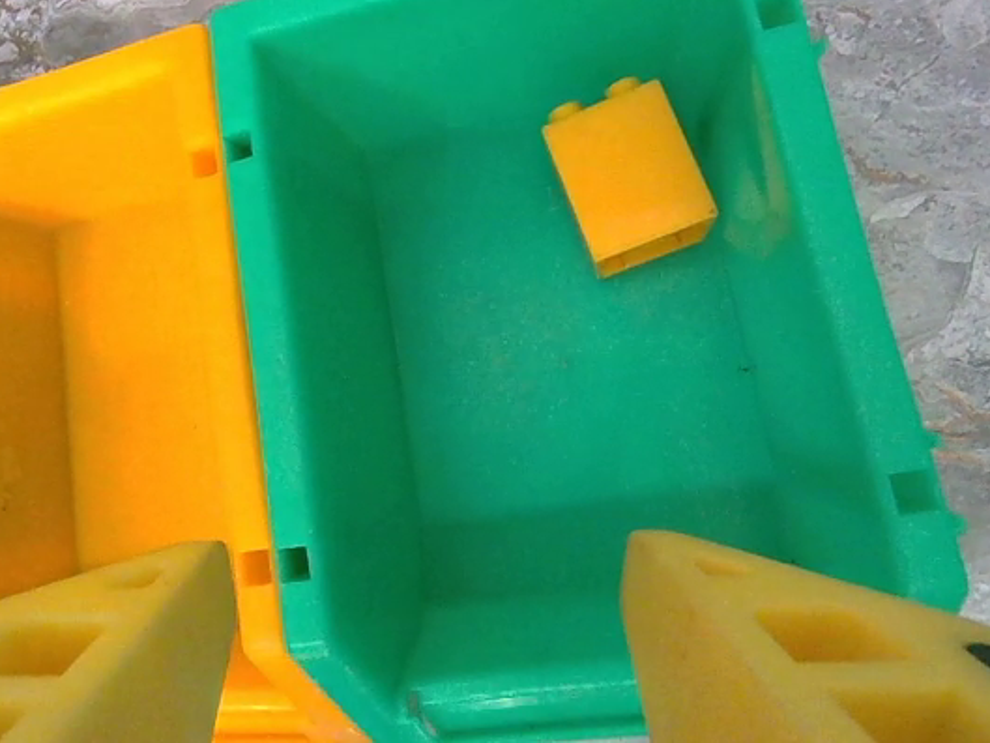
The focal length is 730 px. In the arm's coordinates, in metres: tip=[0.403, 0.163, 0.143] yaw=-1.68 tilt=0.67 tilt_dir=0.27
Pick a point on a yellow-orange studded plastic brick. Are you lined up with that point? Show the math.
Yellow-orange studded plastic brick: pixel (624, 158)
Where the gripper would land if it went straight down: (547, 486)
Gap right in the picture ≈ 0.027 m
Gap up in the picture ≈ 0.083 m
Picture right, in the arm's axes = (cos(yaw), sin(yaw)) = (cos(-1.68), sin(-1.68)) = (-0.109, -0.994)
Picture up, in the arm's axes = (-sin(yaw), cos(yaw)) = (0.994, -0.109)
Move = gap right × picture right + gap up × picture up = 0.027 × (-0.109, -0.994) + 0.083 × (0.994, -0.109) = (0.080, -0.036) m
Target = tip + move = (0.403, 0.163) + (0.080, -0.036) = (0.483, 0.127) m
Distance to move = √(0.080² + (-0.036)²) = 0.088 m
Lined up (within 0.02 m)? 0.088 ≥ 0.02, so no
